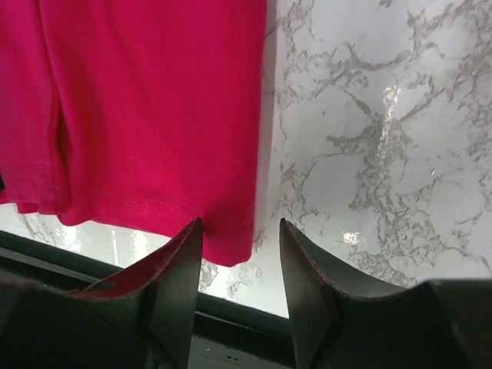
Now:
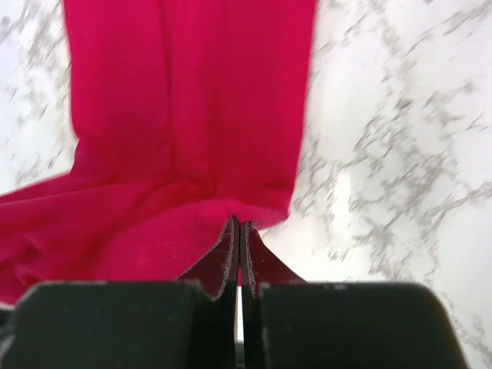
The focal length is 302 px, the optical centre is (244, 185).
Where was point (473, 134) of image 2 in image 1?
out of view
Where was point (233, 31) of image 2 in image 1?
out of view
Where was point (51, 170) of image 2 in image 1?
out of view
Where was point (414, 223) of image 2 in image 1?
[462, 119]
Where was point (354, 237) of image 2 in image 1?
[330, 139]
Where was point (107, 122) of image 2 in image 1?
out of view
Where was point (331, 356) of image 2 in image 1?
on the gripper
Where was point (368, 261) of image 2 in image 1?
[351, 187]
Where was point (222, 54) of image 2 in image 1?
out of view
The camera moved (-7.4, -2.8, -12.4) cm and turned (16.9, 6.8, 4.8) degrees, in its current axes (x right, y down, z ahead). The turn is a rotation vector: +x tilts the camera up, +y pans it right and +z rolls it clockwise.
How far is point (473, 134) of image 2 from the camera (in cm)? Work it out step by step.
Match in image 1: out of view, so can't triangulate
Depth by eye ~ 24.0 cm
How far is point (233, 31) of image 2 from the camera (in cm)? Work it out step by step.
Match in image 1: out of view, so can't triangulate
Depth by eye ~ 25.1 cm
